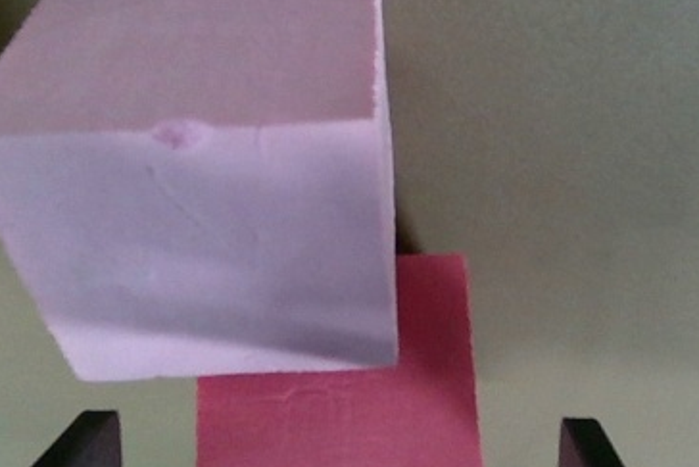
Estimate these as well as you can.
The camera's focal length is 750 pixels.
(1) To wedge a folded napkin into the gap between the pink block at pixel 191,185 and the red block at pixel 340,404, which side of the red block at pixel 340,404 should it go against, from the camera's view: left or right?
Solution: left
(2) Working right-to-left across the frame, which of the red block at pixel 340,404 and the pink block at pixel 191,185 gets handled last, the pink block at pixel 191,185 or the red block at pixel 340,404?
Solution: the pink block
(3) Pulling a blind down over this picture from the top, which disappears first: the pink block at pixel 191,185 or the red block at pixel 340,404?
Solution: the pink block
